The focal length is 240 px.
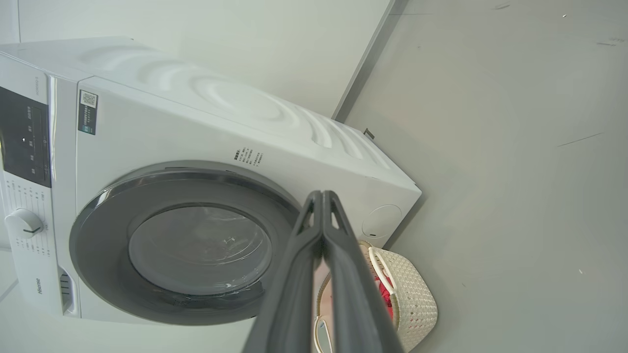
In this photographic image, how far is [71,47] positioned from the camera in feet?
1.37

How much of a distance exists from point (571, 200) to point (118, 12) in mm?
1254

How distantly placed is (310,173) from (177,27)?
75.9 centimetres

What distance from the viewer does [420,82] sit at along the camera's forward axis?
2.278ft

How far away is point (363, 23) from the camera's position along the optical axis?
872mm

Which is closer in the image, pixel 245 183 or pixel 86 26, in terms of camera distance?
pixel 245 183

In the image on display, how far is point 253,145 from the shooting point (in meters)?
0.43

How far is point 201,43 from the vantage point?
32.58 inches

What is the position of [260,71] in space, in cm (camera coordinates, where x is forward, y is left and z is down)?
(91.0, 20.3, -47.8)

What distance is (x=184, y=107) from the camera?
408 mm

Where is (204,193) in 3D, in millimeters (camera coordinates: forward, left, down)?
(425, 193, -6)

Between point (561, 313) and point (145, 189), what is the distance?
668mm

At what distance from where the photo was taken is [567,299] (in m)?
0.33

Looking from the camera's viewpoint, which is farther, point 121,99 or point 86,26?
point 86,26

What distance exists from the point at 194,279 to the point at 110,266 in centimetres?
18.8

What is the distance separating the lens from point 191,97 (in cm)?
45.8

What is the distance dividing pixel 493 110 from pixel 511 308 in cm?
38.4

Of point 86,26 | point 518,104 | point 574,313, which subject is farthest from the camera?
point 86,26

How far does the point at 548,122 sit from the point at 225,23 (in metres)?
0.94

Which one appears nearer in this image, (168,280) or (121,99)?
(121,99)

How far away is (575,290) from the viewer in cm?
32.6

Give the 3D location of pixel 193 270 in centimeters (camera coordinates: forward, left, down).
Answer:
(59.7, 30.0, 18.4)

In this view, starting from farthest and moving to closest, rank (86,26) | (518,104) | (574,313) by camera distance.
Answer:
(86,26), (518,104), (574,313)
